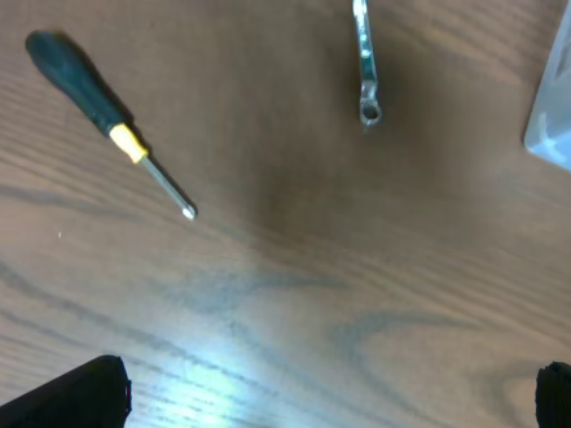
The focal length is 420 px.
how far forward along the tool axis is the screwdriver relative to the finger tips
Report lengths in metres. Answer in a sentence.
Looking down the gripper's axis, the fingertips are behind the screwdriver by 0.21m.
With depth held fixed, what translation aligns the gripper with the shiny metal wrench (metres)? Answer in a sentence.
To point right at the shiny metal wrench, I need to shift 0.03m to the right and 0.02m up.
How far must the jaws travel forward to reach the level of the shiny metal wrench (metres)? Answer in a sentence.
Along the tool axis, the shiny metal wrench sits beyond the tool tip by 0.23m.
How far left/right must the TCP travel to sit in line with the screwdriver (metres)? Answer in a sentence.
The arm's lateral step to align the jaws with the screwdriver is 0.17m to the left.
